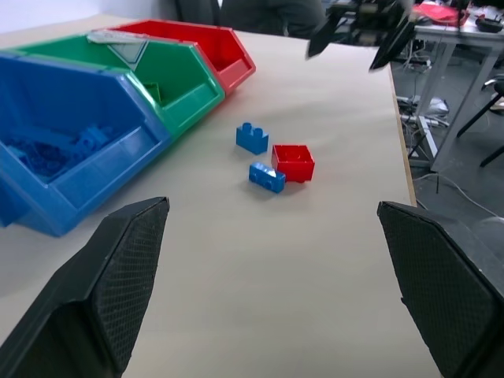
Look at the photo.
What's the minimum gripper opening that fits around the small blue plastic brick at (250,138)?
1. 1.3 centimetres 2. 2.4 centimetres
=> 2
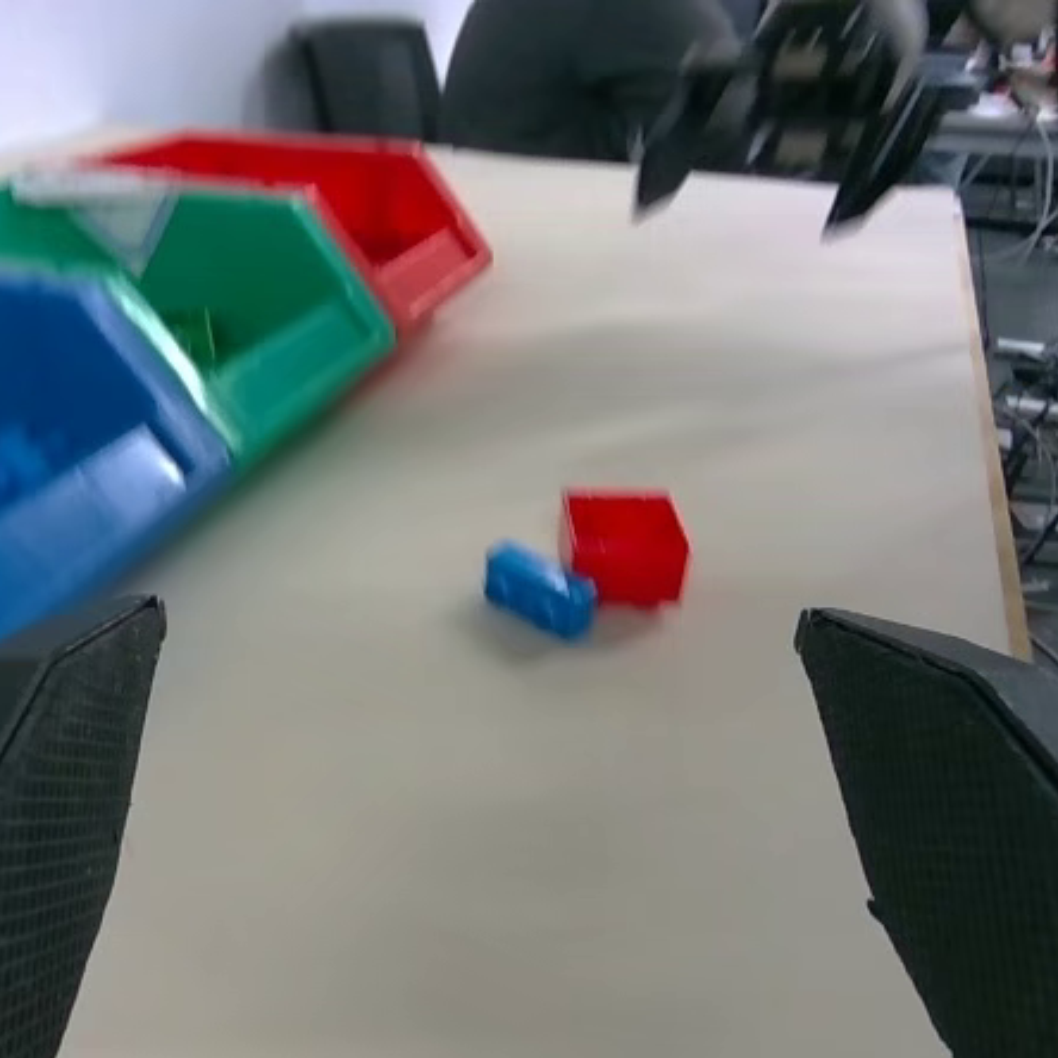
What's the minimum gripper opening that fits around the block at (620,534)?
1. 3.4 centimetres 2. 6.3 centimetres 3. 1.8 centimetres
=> 1
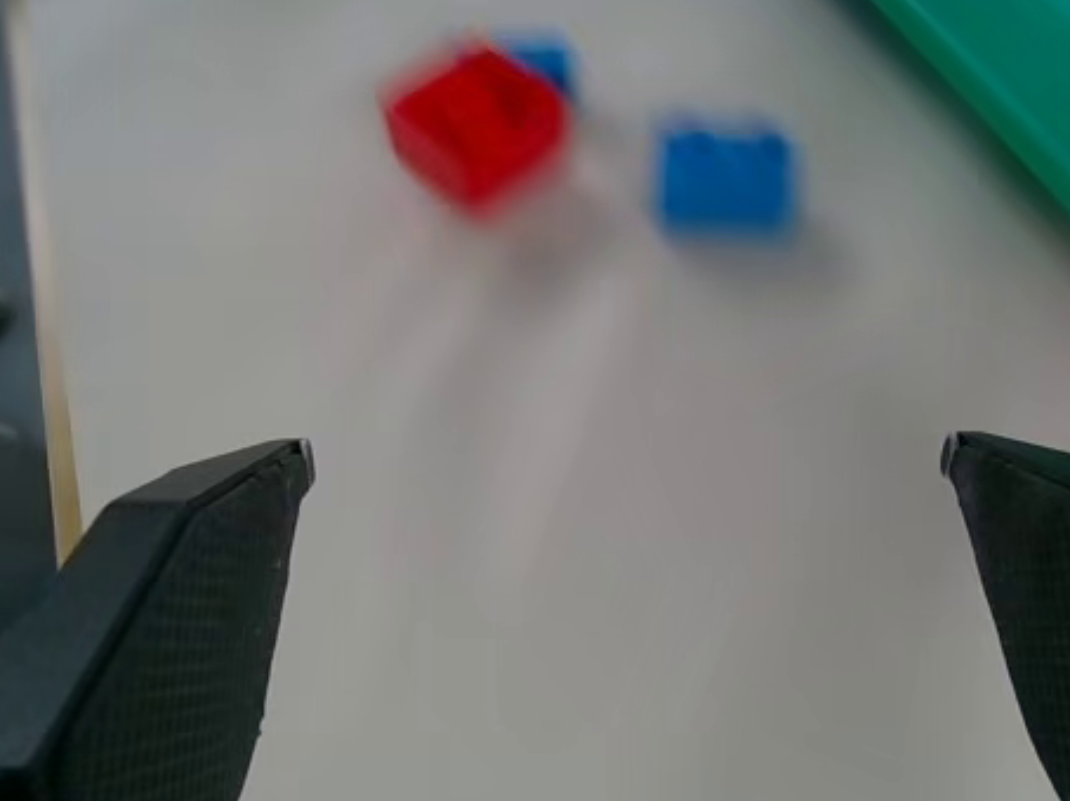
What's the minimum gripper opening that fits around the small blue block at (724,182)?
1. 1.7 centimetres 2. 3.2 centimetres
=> 2
